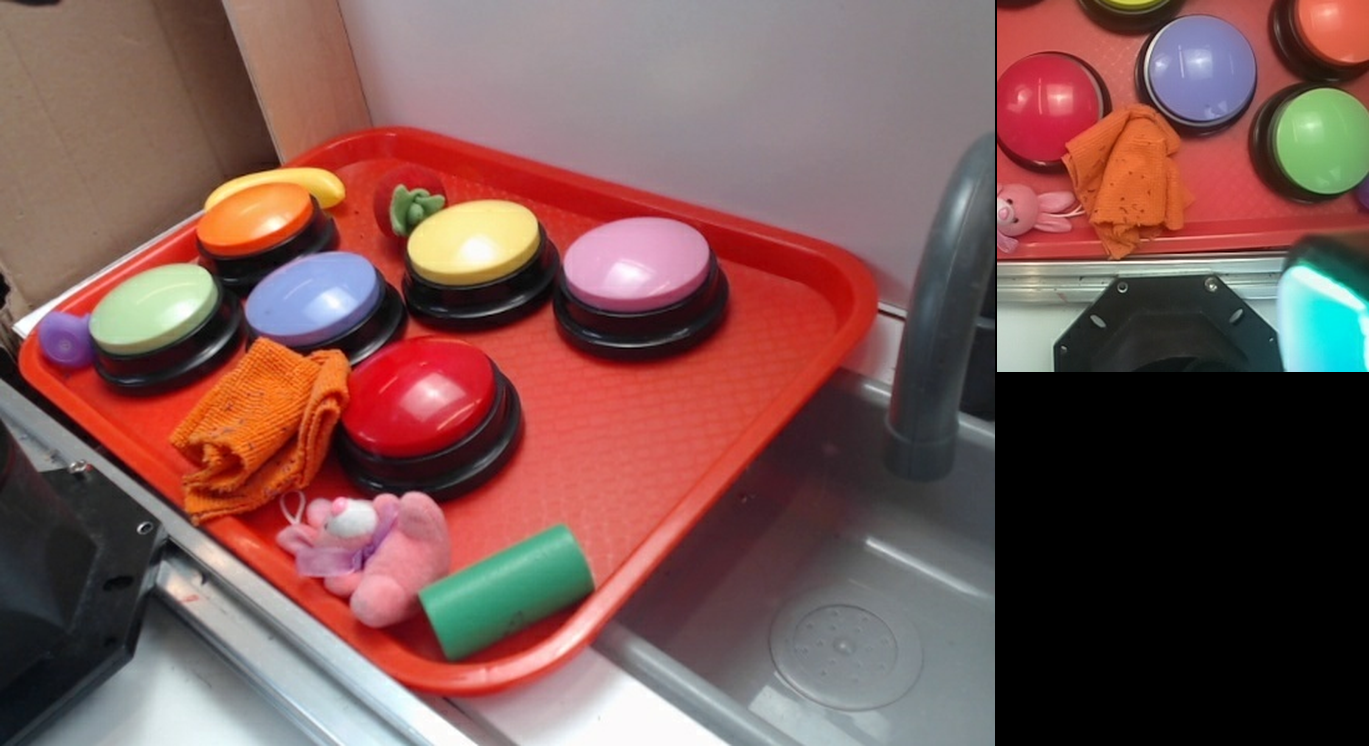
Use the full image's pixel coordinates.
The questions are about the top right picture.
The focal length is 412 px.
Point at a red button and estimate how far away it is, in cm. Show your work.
Position in the image: (1044, 104)
Endpoints: (1004, 151), (1081, 60)
Apparent size = √((1081 - 1004)² + (151 - 60)²) = 119 px
True size ≈ 8.2 cm
Distance from the camera = focal length × true size / apparent size = 412 × 8.2 / 119 = 28.4 cm
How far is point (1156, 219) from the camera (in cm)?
27.0
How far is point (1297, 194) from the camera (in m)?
0.285
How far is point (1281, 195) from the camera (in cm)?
29.8
